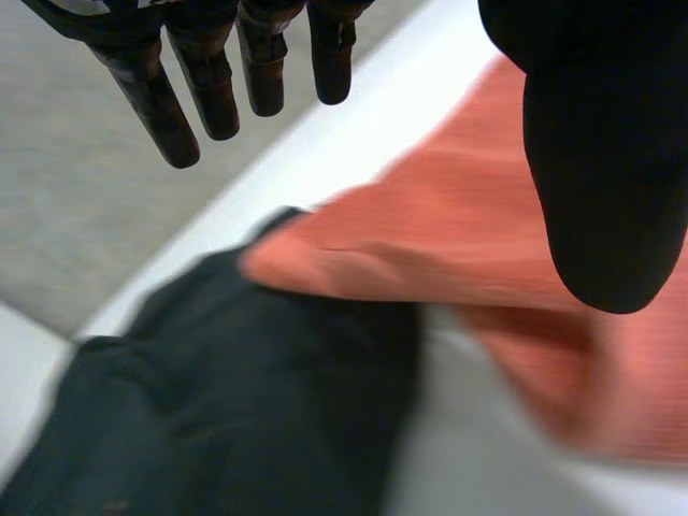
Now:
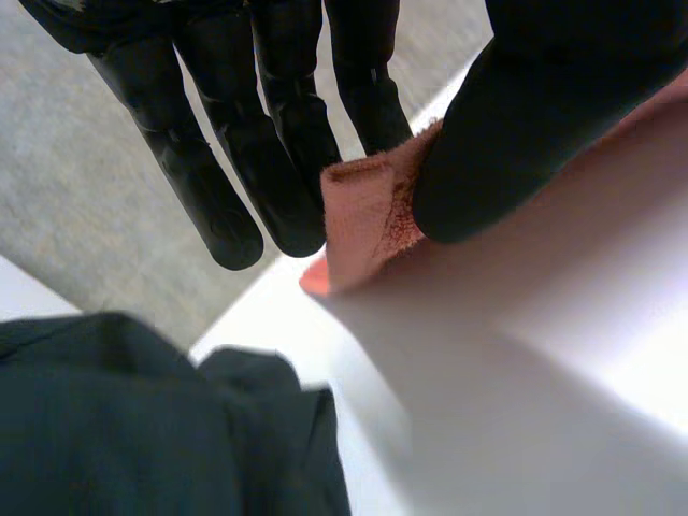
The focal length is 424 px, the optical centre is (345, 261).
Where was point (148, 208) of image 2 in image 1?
[44, 182]
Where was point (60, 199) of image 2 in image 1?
out of view
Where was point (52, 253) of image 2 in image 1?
out of view
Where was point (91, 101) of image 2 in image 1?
out of view
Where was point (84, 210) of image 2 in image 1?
out of view
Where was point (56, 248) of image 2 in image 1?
out of view
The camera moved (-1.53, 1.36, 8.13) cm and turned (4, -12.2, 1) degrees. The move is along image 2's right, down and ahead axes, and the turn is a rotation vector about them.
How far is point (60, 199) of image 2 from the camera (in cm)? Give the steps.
Same point in image 1: out of view, so can't triangulate
Depth ≈ 56.0 cm
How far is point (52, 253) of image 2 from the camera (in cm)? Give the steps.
Same point in image 1: out of view, so can't triangulate
Depth ≈ 57.2 cm
